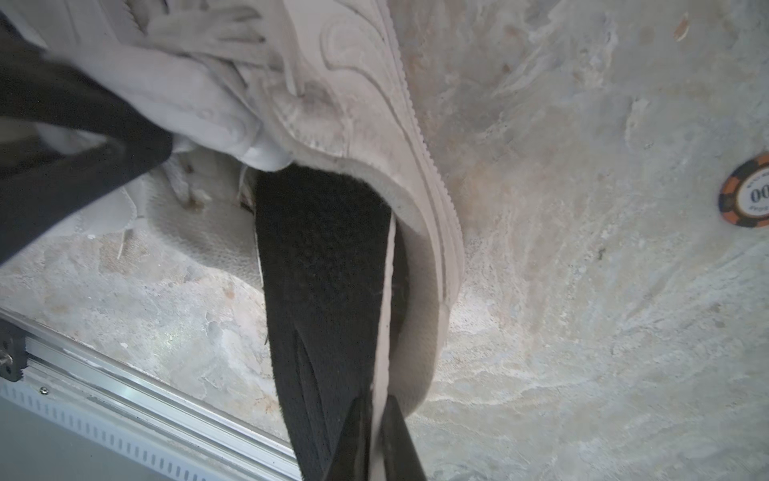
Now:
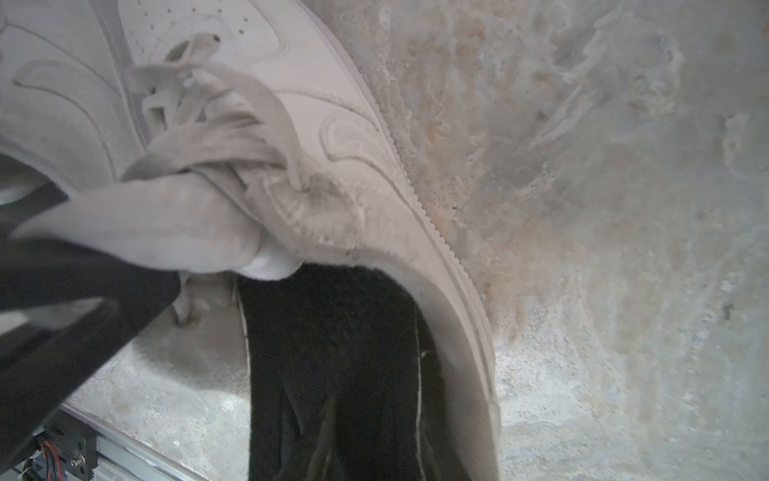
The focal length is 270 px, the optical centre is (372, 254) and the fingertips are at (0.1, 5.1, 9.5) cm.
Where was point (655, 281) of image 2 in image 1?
[561, 226]
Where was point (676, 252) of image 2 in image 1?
[579, 204]
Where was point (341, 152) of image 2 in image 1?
[339, 60]
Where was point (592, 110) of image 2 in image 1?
[545, 73]
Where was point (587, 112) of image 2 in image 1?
[541, 73]
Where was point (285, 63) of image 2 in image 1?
out of view
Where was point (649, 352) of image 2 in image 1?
[546, 280]
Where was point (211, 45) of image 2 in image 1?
out of view
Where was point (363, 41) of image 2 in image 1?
out of view
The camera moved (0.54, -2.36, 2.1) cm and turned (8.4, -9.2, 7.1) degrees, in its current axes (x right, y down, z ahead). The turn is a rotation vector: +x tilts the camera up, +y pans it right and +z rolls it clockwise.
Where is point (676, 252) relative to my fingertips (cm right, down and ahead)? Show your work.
Match in image 1: (579, 204)
Lens distortion: small, but non-square pixels can throw off triangulation
Depth by eye ≈ 13.9 cm
Right of the camera = (x - centre x) * depth / focal length = (676 - 372) * 13.9 / 270 = 15.7 cm
Down from the camera = (y - centre y) * depth / focal length = (252 - 254) * 13.9 / 270 = -0.1 cm
From the fingertips = (right, down, depth) - fingertips = (15.7, -0.1, 13.9) - (0.1, 5.1, 9.5) = (15.6, -5.2, 4.4) cm
Between the fingers? no
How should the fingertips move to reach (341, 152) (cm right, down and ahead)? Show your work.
Match in image 1: (339, 60)
Lens distortion: small, but non-square pixels can throw off triangulation
Depth by eye ≈ 9.3 cm
Right of the camera ≈ -1.1 cm
Down from the camera ≈ -3.3 cm
From the fingertips = (right, down, depth) - fingertips = (-1.1, -3.3, 9.3) - (0.1, 5.1, 9.5) = (-1.2, -8.4, -0.2) cm
Between the fingers? no
